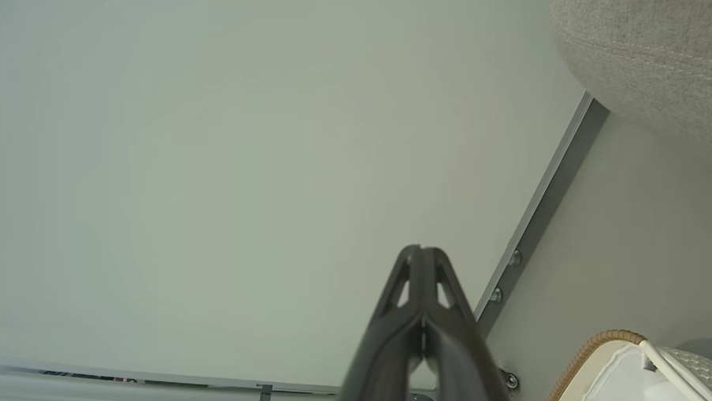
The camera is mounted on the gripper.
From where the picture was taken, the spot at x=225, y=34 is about 0.560 metres away.
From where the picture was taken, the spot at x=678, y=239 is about 0.452 metres away.
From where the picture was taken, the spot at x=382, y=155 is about 0.641 metres away.
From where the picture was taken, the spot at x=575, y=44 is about 0.280 metres away.
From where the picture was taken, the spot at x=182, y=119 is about 0.609 metres away.
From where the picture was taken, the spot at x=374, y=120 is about 0.615 metres away.
